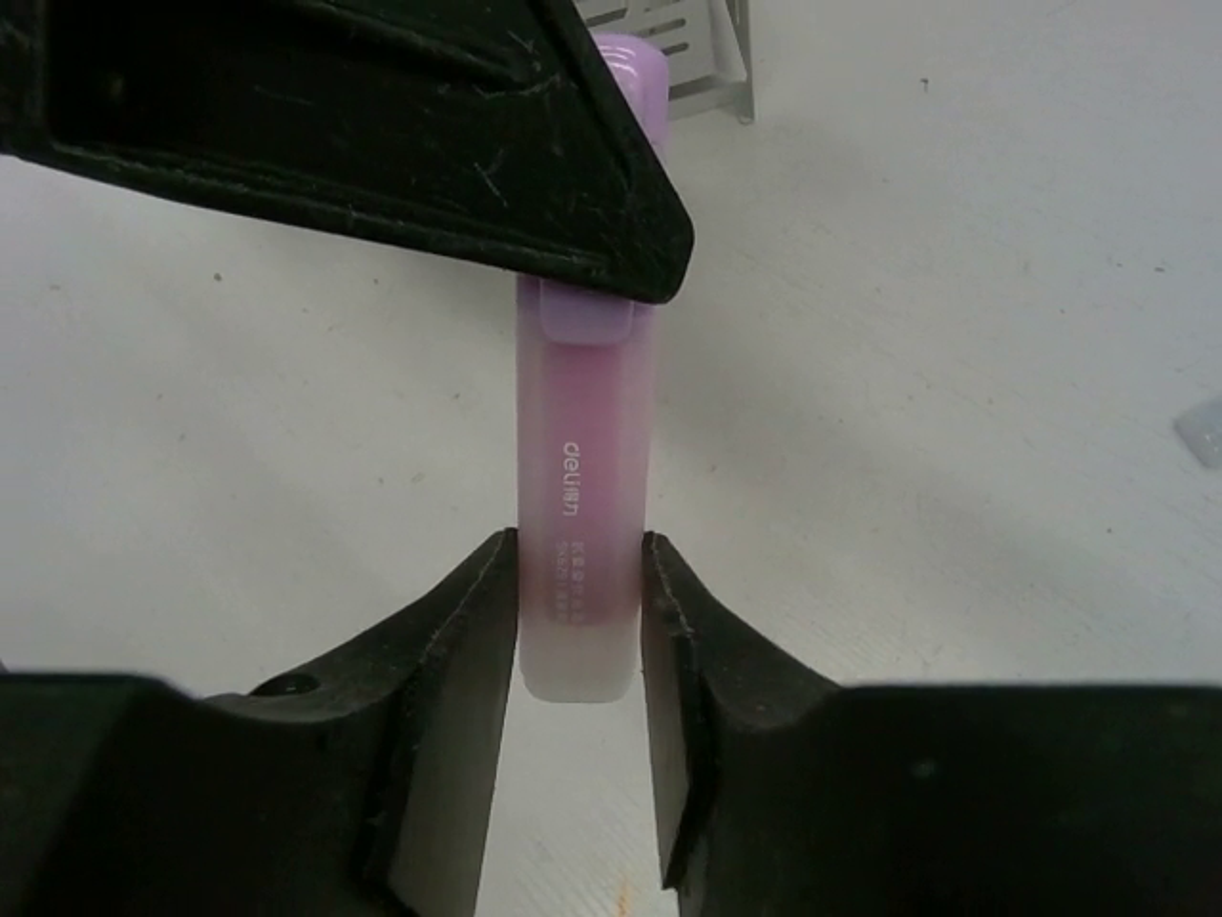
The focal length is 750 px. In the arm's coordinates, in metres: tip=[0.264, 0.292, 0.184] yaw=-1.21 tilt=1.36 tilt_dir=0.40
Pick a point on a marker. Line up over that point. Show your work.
Marker: pixel (583, 342)
Spot straight below the gripper: (579, 553)
Offset right in the picture ≈ 0.009 m
Offset up in the picture ≈ 0.026 m
Picture right, in the arm's axes = (cos(yaw), sin(yaw)) = (cos(-1.21), sin(-1.21)) = (0.353, -0.936)
Picture up, in the arm's axes = (-sin(yaw), cos(yaw)) = (0.936, 0.353)
Move = offset right * picture right + offset up * picture up = 0.009 * (0.353, -0.936) + 0.026 * (0.936, 0.353) = (0.028, 0.001) m
Target = tip + move = (0.264, 0.292) + (0.028, 0.001) = (0.292, 0.293) m
Length of the move = sqrt(0.028^2 + 0.001^2) = 0.028 m
Lined up already (within 0.02 m)? 0.028 >= 0.02, so no
